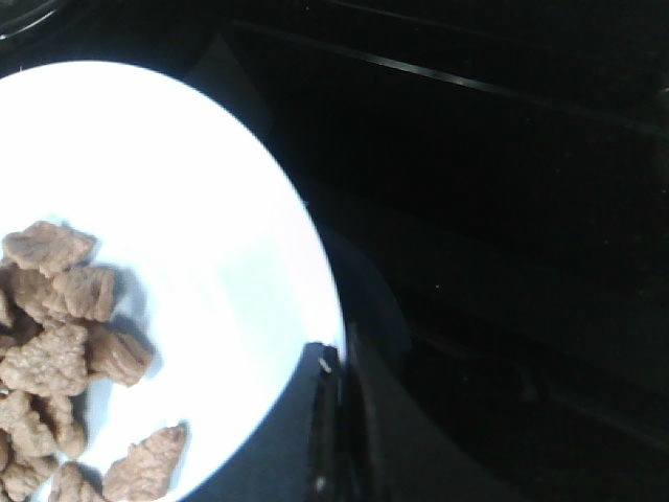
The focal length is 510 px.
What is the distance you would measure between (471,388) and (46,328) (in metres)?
0.131

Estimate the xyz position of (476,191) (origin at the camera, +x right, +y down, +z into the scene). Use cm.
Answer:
(5.1, -1.7, 18.2)

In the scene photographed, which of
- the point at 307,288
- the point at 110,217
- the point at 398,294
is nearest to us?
the point at 307,288

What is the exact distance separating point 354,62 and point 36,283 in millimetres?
139

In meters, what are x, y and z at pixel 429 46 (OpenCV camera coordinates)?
(0.038, -0.074, 0.200)

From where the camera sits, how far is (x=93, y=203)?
155 mm

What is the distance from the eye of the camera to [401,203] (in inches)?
7.36

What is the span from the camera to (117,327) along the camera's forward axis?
0.156 m

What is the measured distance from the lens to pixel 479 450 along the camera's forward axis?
0.528 feet

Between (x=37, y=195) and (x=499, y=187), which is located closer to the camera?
(x=37, y=195)

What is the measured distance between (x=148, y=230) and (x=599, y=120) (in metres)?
0.152

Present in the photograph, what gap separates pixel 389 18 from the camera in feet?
0.681

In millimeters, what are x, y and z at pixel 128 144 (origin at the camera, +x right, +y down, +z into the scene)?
(-55, -25, 140)

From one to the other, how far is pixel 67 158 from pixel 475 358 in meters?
0.139

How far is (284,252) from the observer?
0.411 ft

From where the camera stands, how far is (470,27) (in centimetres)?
19.7

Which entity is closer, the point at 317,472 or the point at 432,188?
the point at 317,472

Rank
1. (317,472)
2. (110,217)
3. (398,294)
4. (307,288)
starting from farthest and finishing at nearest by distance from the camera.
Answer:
(398,294)
(110,217)
(307,288)
(317,472)

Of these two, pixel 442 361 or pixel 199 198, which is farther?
pixel 442 361

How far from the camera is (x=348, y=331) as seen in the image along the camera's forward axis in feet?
0.380

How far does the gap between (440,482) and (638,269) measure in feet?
0.427

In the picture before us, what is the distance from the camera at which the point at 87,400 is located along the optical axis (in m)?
0.156

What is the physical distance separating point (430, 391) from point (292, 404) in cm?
9.4
